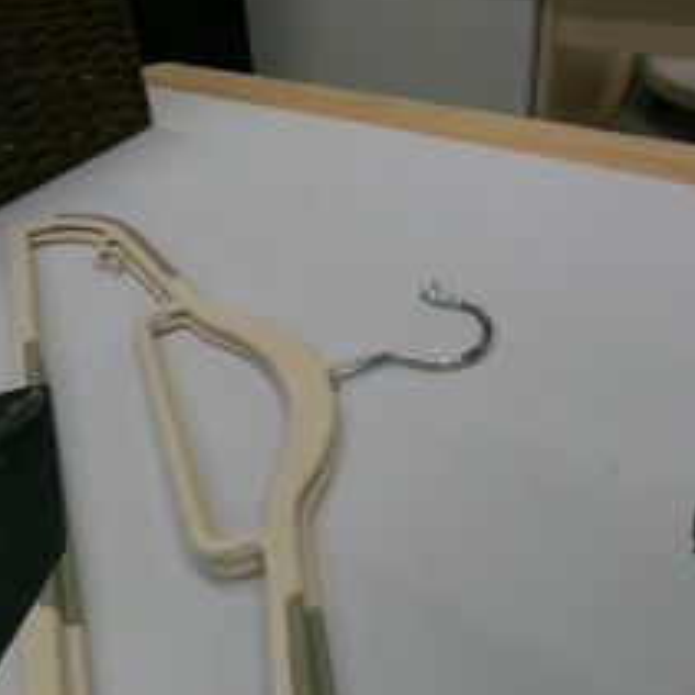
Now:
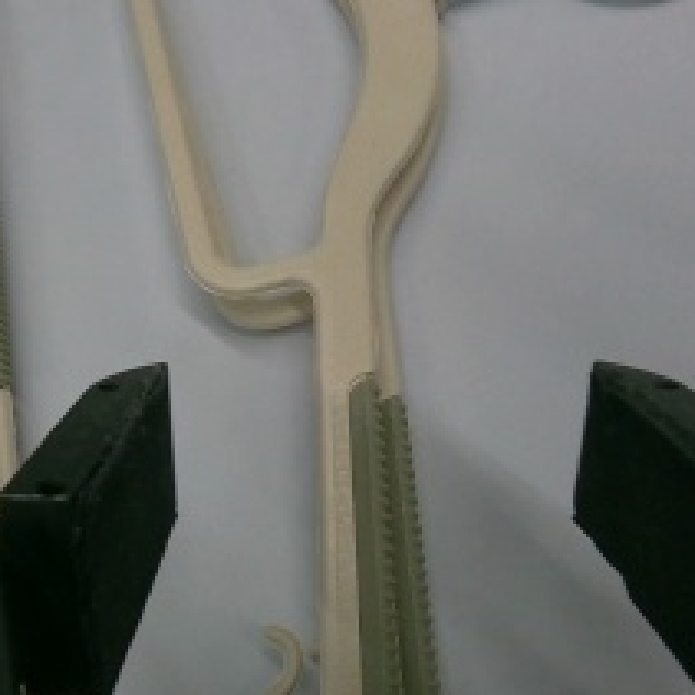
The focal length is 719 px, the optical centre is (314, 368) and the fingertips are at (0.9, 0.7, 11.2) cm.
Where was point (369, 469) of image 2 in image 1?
[298, 646]
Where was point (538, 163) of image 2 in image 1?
[398, 465]
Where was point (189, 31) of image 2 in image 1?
[186, 403]
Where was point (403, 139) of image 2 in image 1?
[314, 457]
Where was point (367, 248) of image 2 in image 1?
[294, 521]
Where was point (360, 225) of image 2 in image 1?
[290, 508]
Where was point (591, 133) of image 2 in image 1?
[428, 446]
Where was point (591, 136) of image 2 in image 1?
[428, 447]
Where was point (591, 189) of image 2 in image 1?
[430, 477]
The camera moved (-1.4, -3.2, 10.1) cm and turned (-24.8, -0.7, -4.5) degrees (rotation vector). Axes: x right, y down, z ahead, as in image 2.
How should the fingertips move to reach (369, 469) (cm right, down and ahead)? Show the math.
Same point in image 1: (298, 646)
Lens distortion: small
Without the rotation = (298, 646) rotated by (24.8, 0.7, 4.5) degrees = (299, 321)
Shift in y = 321 - 469 = -148 px
Pixels from centre = 321 - 368 = -47 px
Depth = (focal length * move down - pixels from centre * move ahead) / shift = (719 * (-3.2) - (-47) * 10.1) / (-148) = (-2300.8 - (-474.7)) / (-148) = -1826.1 / (-148) = 12.3 cm
Right of the camera = (x - centre x) * depth / focal length = (369 - 314) * 12.3 / 719 = 0.9 cm
Down from the camera = (y - centre y) * depth / focal length = (469 - 368) * 12.3 / 719 = 1.7 cm
Offset = (right, down, depth) - fingertips = (0.9, 1.7, 12.3) - (0.9, 0.7, 11.2) = (0.0, 1.0, 1.1) cm
Between the fingers? maybe
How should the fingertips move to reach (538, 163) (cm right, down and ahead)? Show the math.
Same point in image 1: (398, 465)
Lens distortion: small
Without the rotation = (398, 465) rotated by (24.8, 0.7, 4.5) degrees = (415, 154)
Shift in x = 415 - 538 = -123 px
Pixels from centre = 415 - 314 = 101 px
Depth = (focal length * move right - pixels from centre * move ahead) / shift = (719 * (-1.4) - 101 * 10.1) / (-123) = (-1006.6 - 1020.1) / (-123) = -2026.7 / (-123) = 16.5 cm
Right of the camera = (x - centre x) * depth / focal length = (538 - 314) * 16.5 / 719 = 5.1 cm
Down from the camera = (y - centre y) * depth / focal length = (163 - 368) * 16.5 / 719 = -4.7 cm
Offset = (right, down, depth) - fingertips = (5.1, -4.7, 16.5) - (0.9, 0.7, 11.2) = (4.2, -5.4, 5.3) cm
Between the fingers? no
